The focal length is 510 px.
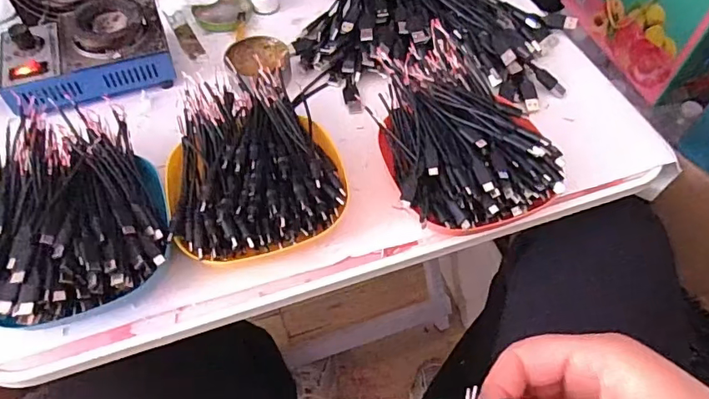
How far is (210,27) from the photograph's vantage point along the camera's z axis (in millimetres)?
567

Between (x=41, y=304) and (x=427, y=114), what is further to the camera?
(x=427, y=114)

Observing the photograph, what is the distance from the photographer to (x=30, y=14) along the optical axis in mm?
543

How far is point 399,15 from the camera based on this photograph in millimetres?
519

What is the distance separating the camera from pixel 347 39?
0.52 meters

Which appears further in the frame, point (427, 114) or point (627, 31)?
point (627, 31)

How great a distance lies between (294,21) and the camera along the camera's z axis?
576 mm

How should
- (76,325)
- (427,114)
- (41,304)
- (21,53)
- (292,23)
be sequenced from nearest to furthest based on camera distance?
(41,304) → (76,325) → (427,114) → (21,53) → (292,23)

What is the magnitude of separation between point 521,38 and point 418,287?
50.3 centimetres

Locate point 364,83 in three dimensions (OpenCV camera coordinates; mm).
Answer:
(10, -115, 505)

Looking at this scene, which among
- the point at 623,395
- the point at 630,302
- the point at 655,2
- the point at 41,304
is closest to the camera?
the point at 623,395

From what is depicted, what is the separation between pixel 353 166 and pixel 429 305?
480 mm

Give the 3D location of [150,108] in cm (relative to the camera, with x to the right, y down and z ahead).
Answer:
(-19.8, -8.8, 49.7)

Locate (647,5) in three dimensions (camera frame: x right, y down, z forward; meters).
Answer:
(0.482, -0.319, 0.842)

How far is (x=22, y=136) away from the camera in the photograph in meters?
0.41

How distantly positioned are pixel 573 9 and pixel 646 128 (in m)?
0.65

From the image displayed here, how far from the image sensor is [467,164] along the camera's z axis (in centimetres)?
38.9

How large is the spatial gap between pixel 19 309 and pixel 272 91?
244 millimetres

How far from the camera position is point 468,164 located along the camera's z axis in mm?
389

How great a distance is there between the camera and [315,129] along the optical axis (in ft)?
1.43

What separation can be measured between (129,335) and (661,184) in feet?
1.61

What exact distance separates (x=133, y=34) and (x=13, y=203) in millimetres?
198
